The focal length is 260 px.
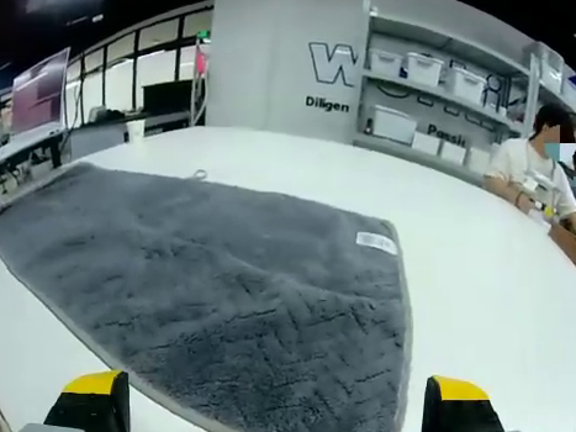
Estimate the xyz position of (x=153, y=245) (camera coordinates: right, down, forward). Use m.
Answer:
(-0.142, 0.027, 0.250)

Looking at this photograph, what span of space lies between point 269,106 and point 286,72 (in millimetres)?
444

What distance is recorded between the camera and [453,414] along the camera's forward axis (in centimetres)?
5.8

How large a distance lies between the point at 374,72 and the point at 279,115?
117.4cm

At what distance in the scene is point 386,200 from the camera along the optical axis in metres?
0.488

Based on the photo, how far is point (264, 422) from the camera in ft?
0.366

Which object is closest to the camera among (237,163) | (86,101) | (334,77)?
(237,163)

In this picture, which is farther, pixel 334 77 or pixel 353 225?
pixel 334 77

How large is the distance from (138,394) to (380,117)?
2.403 meters

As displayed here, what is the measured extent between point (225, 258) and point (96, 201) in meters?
0.278

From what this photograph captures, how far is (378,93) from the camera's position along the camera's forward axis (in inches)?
92.71

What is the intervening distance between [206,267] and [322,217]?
18.3 centimetres

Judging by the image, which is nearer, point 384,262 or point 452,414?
point 452,414

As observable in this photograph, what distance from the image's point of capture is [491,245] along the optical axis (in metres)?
0.394

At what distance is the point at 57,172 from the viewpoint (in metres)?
0.555

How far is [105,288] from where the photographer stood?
18.6 centimetres

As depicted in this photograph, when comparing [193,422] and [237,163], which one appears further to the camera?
[237,163]

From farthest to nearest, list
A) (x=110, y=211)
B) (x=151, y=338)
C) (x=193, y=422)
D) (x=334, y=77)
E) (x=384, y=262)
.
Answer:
(x=334, y=77), (x=110, y=211), (x=384, y=262), (x=151, y=338), (x=193, y=422)

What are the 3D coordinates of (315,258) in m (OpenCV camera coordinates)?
(0.028, 0.043, 0.264)

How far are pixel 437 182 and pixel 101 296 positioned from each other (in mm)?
903

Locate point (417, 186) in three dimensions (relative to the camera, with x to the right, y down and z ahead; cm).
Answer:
(34.6, -8.8, 64.0)

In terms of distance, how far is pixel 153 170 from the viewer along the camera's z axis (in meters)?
0.520

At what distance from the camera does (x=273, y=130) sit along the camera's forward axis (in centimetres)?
282.3
